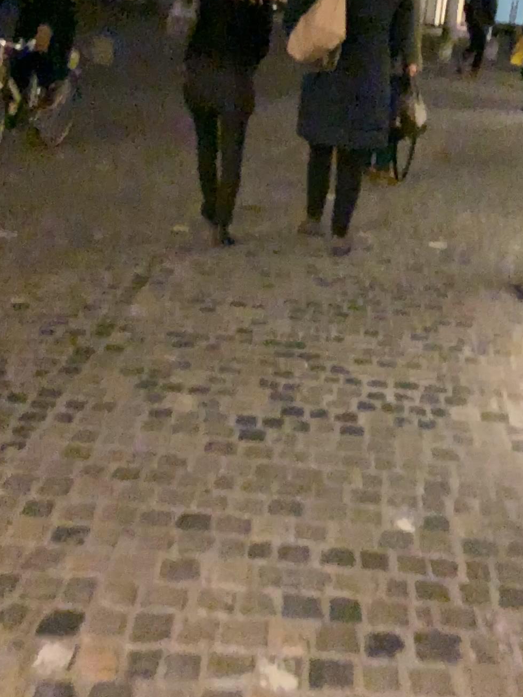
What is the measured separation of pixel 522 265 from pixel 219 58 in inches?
78.8

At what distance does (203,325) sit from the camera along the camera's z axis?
3690mm

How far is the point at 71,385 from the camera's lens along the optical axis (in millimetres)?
3053

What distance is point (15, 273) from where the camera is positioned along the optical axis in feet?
14.0

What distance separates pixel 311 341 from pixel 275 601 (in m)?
1.74

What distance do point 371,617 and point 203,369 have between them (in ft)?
4.98

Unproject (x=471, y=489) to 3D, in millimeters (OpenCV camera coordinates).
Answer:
(614, 413, 2460)

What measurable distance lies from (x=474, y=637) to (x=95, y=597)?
86 cm

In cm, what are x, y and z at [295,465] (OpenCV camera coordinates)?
(10, 35, 255)

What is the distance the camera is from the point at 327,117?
179 inches

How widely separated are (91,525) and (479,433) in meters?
1.32

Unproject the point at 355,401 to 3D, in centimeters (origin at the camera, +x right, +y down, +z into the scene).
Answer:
(33, 19, 301)

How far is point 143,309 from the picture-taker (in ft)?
12.6

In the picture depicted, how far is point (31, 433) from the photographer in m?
2.70

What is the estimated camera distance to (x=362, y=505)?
2355 millimetres

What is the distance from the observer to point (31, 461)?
2531 millimetres

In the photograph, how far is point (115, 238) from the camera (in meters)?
4.94

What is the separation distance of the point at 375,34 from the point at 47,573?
3.39 meters
